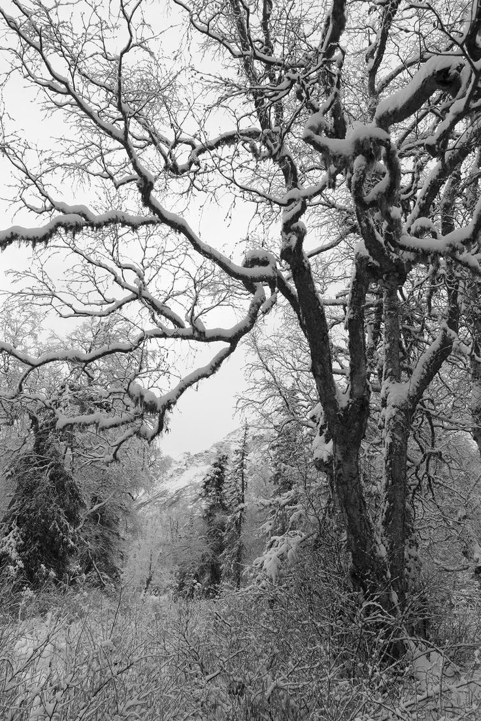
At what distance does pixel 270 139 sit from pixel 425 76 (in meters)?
2.00

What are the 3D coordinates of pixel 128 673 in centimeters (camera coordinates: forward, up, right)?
(389, -296, -106)

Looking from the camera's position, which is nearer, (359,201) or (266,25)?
(359,201)

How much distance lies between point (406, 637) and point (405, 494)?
1901 millimetres

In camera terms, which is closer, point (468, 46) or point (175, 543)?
point (468, 46)

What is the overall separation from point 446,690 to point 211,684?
2059 mm

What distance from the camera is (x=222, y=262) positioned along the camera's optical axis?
498 centimetres

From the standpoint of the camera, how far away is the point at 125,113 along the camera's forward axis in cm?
454

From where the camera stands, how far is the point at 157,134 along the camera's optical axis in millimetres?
5742

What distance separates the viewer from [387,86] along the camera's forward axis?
7.41 metres

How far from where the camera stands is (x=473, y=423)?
261 inches

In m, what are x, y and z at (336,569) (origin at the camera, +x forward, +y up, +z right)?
(5.39, -2.74, 1.25)

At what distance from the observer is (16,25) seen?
4605mm

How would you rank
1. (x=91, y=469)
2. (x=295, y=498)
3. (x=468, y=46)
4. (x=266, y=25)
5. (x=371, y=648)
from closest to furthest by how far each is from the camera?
(x=468, y=46), (x=371, y=648), (x=266, y=25), (x=295, y=498), (x=91, y=469)

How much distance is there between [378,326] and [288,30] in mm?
5736

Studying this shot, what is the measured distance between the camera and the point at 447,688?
3369mm

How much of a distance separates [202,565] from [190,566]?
71cm

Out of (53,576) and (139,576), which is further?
(139,576)

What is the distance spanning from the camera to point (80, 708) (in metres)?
3.01

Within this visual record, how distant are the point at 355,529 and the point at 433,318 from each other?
3.41 meters

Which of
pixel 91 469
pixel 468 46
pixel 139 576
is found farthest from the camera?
pixel 139 576

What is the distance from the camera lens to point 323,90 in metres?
5.24

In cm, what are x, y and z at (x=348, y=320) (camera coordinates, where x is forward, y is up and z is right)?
(529, 52, 139)
